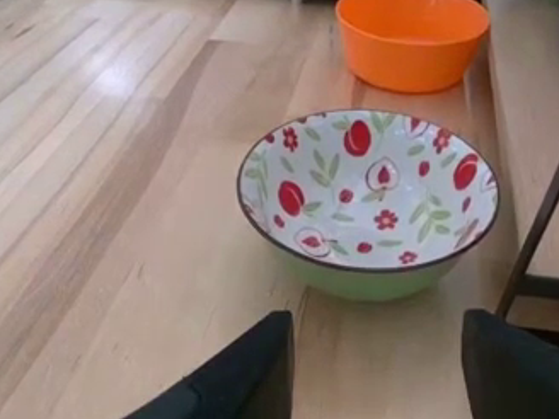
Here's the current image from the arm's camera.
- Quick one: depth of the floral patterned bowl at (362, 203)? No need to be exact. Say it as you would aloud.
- thirty-one centimetres
